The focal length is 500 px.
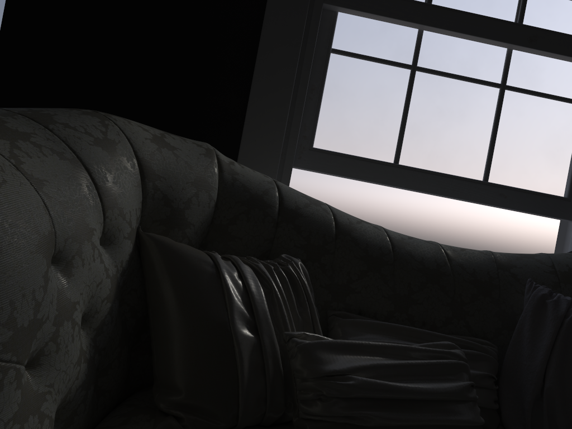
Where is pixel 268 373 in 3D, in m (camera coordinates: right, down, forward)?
(-0.04, 0.34, 1.13)

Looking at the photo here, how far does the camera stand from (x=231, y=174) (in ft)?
5.07

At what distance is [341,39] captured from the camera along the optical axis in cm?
225

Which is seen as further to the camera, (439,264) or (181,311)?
(439,264)

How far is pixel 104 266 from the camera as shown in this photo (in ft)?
3.42

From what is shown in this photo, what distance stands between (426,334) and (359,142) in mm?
1051

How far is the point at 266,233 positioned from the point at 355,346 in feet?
1.64

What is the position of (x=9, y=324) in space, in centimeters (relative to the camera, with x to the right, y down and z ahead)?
(-38, 14, 67)

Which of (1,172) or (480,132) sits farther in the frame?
(480,132)

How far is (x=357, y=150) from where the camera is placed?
2257 mm

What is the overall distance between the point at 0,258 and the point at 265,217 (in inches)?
36.4

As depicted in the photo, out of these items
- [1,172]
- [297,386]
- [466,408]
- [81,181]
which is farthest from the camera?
[466,408]

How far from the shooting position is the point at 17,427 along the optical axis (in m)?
0.70

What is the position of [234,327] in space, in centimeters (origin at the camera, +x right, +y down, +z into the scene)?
(-12, 23, 112)

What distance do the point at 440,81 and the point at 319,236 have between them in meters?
1.15

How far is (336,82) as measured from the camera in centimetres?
225

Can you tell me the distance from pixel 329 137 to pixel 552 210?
3.57ft

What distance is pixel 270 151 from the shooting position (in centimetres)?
212

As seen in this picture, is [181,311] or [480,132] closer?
[181,311]

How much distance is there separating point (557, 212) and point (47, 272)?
2.23 metres

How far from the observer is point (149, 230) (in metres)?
1.28

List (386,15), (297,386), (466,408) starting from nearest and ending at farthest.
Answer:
(297,386) < (466,408) < (386,15)

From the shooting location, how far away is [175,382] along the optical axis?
1066 millimetres
